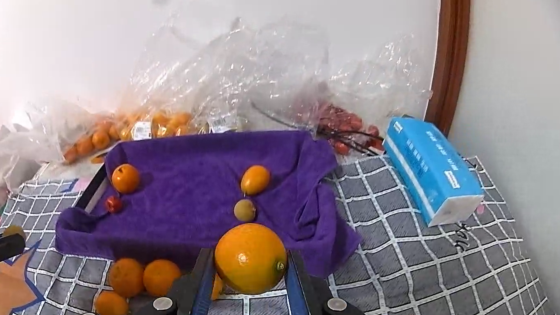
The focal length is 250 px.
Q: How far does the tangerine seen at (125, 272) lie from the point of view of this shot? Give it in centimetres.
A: 22.1 cm.
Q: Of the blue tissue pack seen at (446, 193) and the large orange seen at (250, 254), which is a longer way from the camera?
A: The blue tissue pack.
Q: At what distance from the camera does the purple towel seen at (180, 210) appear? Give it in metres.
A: 0.312 m.
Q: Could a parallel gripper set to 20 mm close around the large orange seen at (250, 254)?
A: No.
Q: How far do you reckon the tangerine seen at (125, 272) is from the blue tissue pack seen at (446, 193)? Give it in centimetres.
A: 34.6 cm.
